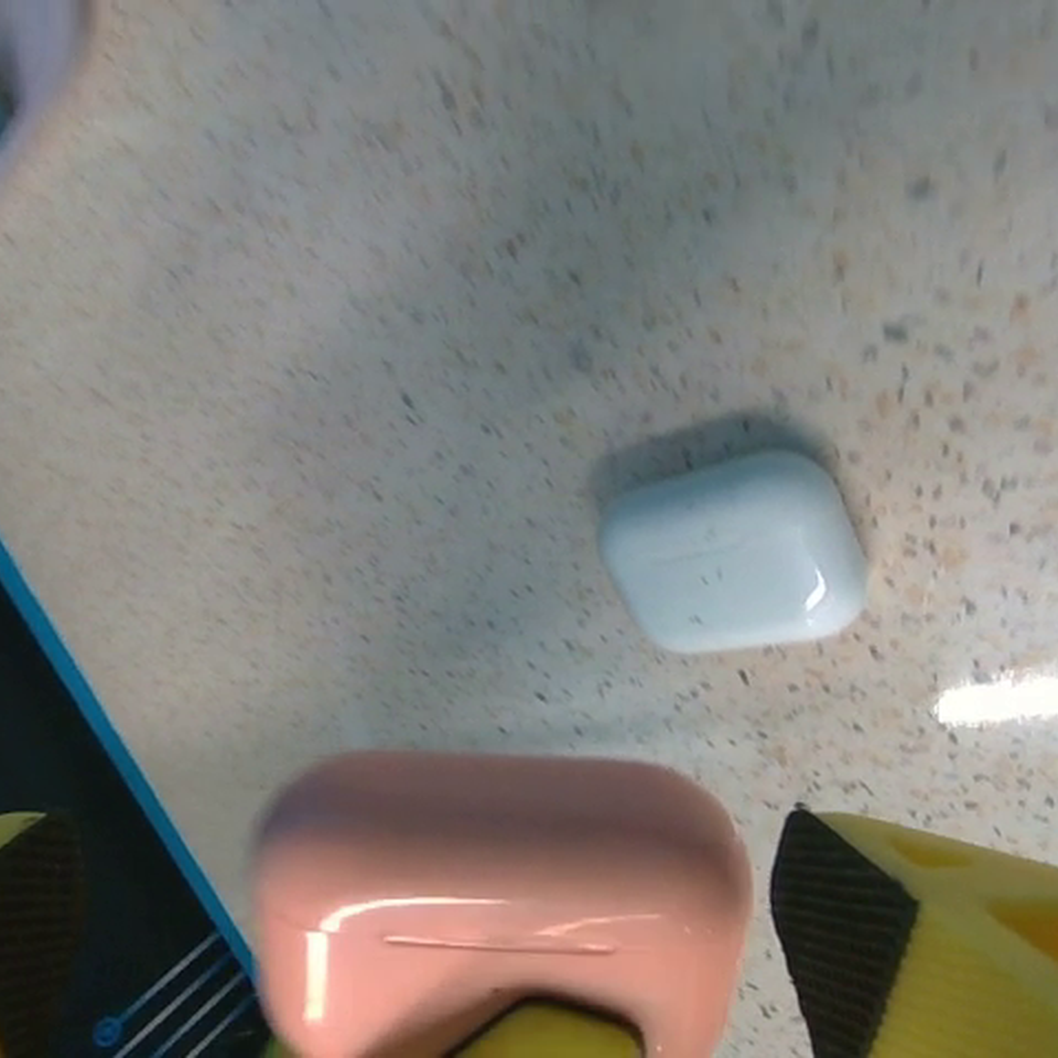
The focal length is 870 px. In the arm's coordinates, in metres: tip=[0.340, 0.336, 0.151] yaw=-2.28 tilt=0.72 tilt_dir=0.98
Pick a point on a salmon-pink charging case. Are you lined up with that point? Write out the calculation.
Salmon-pink charging case: at (437, 891)
Spot straight below the gripper: (427, 857)
Gap right in the image ≈ 0.003 m
Gap up in the image ≈ -0.003 m
Image right, in the arm's axes = (cos(yaw), sin(yaw)) = (cos(-2.28), sin(-2.28)) = (-0.651, -0.759)
Image up, in the arm's axes = (-sin(yaw), cos(yaw)) = (0.759, -0.651)
Move = gap right · image right + gap up · image up = 0.003 · (-0.651, -0.759) + (-0.003) · (0.759, -0.651) = (-0.004, 0.000) m
Goal = tip + move = (0.340, 0.336) + (-0.004, 0.000) = (0.336, 0.336) m
Distance to move = √((-0.004)² + 0.000²) = 0.004 m
Lined up (within 0.02 m)? 0.004 < 0.02, so yes
